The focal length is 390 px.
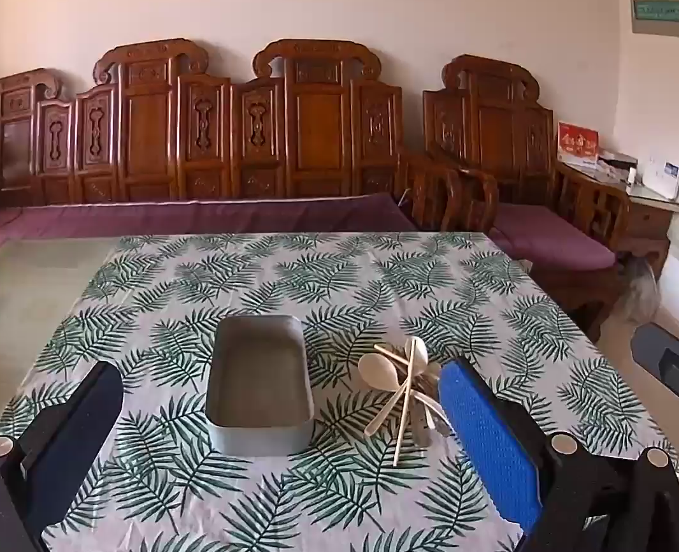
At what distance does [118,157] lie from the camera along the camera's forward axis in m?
1.367

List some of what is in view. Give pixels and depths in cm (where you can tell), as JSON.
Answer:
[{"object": "carved wooden sofa", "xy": [217, 150], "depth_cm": 142.8}, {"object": "leaf-print tablecloth", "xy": [346, 284], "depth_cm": 74.9}, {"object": "grey metal tin", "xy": [262, 396], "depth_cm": 48.3}, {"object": "glass-topped table", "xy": [13, 303]}]

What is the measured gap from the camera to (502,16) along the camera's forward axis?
1.391 meters

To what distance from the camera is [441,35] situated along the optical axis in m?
1.419

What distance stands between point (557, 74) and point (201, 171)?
5.740ft

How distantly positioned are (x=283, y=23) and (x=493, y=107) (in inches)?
38.08

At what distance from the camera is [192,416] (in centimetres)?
44.0

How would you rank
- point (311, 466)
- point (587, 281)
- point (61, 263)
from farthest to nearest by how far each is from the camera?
1. point (587, 281)
2. point (61, 263)
3. point (311, 466)

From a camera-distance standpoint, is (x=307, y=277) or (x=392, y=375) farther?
(x=307, y=277)

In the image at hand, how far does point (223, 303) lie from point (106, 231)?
0.774 meters

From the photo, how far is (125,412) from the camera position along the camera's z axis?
1.393ft

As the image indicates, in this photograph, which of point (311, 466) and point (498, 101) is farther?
point (498, 101)

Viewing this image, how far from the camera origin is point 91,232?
3.709 feet

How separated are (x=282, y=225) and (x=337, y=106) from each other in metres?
0.574

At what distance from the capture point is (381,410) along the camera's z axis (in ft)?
1.536

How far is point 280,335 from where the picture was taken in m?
0.568

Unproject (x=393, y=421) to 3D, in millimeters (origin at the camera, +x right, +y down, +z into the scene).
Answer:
(72, 181, 468)

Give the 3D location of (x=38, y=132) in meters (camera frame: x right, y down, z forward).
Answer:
(-1.309, -0.626, 1.265)
